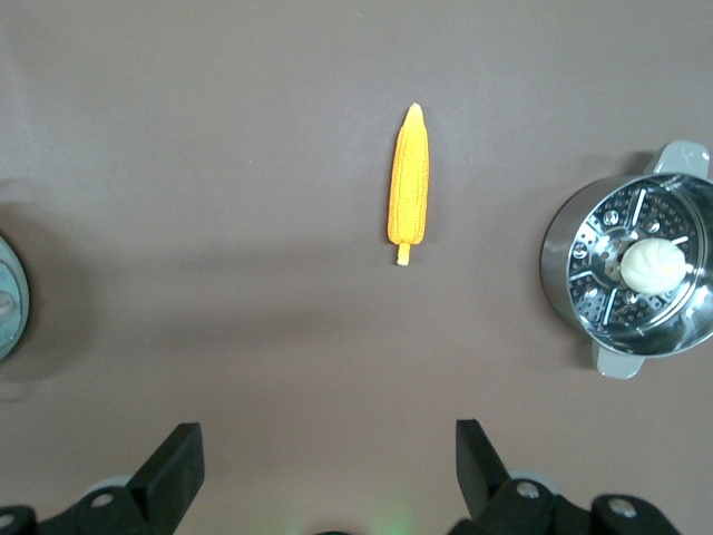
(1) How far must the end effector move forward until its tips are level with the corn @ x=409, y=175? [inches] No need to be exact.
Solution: 16 in
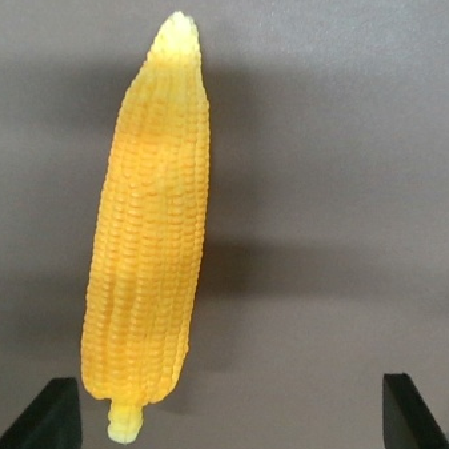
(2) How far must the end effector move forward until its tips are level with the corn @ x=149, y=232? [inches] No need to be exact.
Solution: 2 in
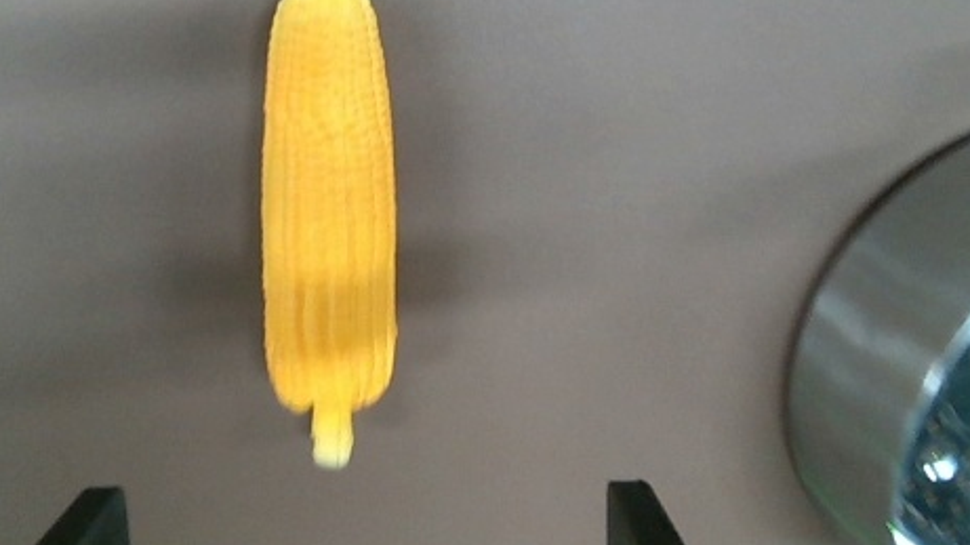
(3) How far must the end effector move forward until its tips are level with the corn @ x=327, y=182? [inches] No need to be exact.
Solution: 5 in
